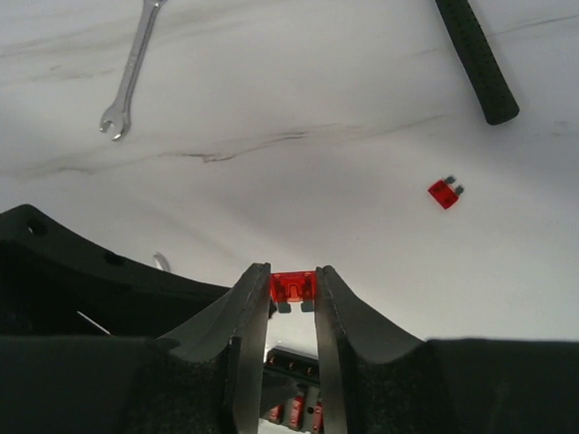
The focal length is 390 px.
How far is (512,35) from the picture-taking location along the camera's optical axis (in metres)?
0.258

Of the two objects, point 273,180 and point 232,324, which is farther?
point 273,180

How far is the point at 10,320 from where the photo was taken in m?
0.146

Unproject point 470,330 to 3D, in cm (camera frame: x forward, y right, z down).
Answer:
(26.1, 12.4, 7.8)

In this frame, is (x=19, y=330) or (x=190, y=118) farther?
(x=190, y=118)

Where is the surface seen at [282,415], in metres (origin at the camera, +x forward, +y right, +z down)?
(0.279, -0.005, 0.143)

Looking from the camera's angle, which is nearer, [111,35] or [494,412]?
[494,412]

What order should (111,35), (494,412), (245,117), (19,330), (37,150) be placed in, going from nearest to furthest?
(494,412)
(19,330)
(245,117)
(111,35)
(37,150)

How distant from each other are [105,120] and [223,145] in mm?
138

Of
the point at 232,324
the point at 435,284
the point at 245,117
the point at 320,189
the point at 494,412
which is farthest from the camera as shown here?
the point at 245,117

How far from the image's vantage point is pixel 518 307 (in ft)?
0.823

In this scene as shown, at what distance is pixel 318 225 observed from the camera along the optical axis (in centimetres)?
30.5

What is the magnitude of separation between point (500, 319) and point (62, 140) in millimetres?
437

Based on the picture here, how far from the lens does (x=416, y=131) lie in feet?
0.917

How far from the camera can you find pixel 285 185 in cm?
31.7

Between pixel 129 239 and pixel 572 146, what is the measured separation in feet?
1.196

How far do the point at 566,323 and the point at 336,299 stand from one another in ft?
0.718

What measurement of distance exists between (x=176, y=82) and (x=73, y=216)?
17.6cm

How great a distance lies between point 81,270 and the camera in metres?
0.162

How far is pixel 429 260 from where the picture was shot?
0.896 ft

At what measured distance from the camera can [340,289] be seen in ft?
0.368

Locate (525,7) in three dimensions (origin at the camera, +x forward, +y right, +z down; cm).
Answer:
(25.6, 15.6, -13.8)

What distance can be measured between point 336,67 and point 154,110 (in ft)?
0.578
